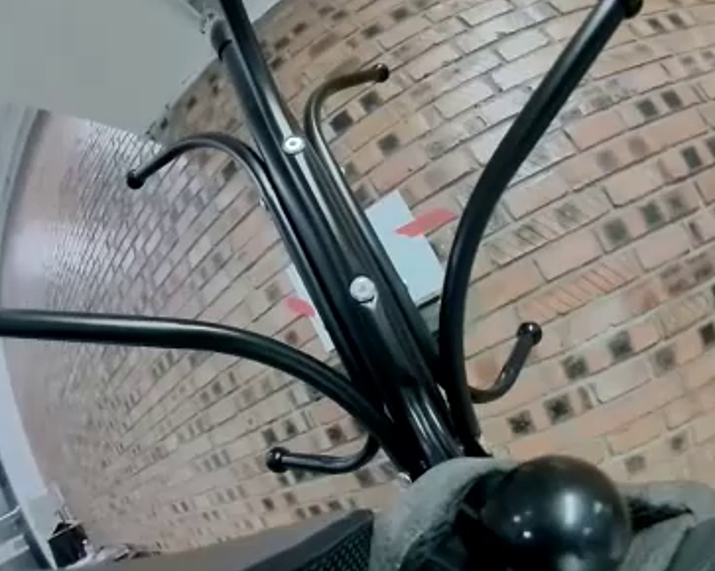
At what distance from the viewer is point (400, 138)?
0.611m

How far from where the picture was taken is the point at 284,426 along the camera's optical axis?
729mm

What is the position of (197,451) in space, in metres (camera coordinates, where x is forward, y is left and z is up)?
(0.927, 0.612, -0.578)

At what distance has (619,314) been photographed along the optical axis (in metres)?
0.408

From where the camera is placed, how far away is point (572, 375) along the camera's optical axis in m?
0.437

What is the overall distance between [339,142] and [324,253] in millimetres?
598

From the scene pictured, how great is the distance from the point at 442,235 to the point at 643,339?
1.370ft

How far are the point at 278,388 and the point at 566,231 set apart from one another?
73.6 cm

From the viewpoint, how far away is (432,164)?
0.579 metres

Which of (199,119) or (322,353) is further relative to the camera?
(199,119)

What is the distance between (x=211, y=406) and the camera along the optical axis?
0.874 meters

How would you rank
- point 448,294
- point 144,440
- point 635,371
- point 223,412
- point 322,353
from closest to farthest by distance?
point 448,294
point 635,371
point 322,353
point 223,412
point 144,440

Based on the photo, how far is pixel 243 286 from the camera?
31.41 inches

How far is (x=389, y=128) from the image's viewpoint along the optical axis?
24.58 inches

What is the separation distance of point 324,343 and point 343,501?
425 mm

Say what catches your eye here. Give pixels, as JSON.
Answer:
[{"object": "hook", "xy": [550, 532]}]

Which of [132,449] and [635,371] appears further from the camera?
[132,449]

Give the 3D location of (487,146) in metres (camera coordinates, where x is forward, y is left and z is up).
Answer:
(0.532, -0.234, 0.272)
